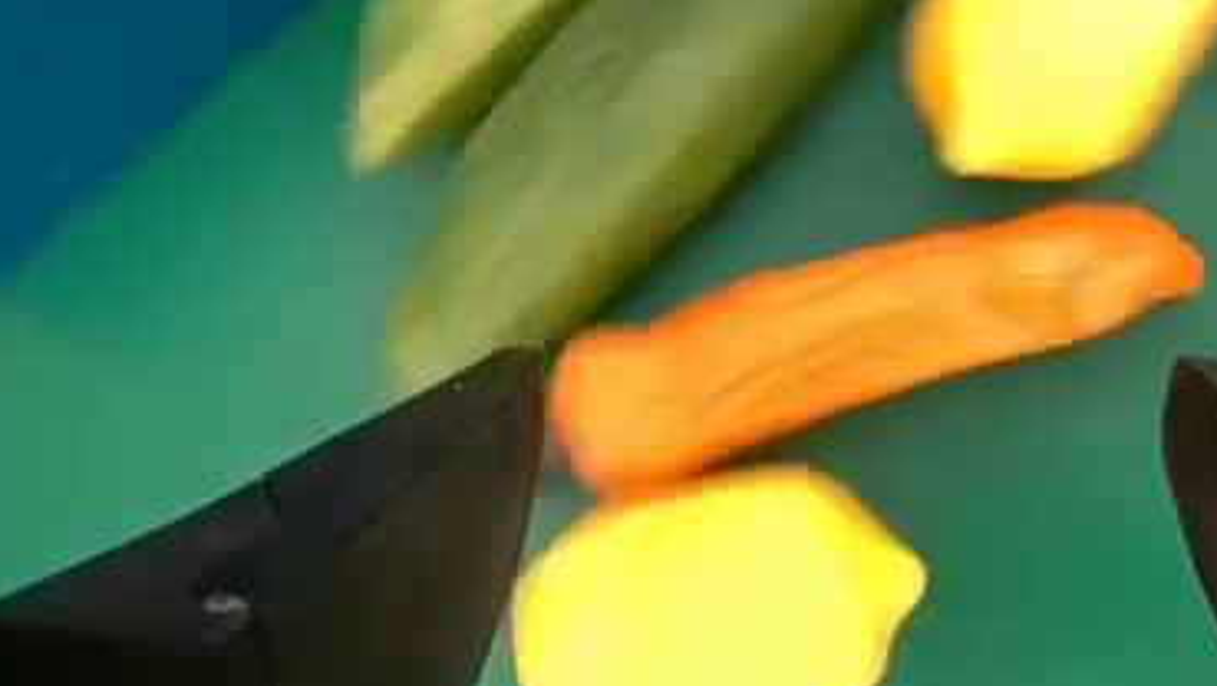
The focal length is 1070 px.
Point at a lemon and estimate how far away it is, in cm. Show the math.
Location: (710, 605)
Opposite edges: (516, 677), (922, 561)
Span in pixels = √((922 − 516)² + (677 − 561)²) = 422 px
Real span ≈ 6.8 cm
Depth = focal length × real span / span in pixels = 1070 × 6.8 / 422 = 17.2 cm
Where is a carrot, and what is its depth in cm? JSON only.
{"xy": [855, 344], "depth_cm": 17.9}
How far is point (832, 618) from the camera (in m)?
0.163
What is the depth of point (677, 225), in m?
0.204
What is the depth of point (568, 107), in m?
0.196
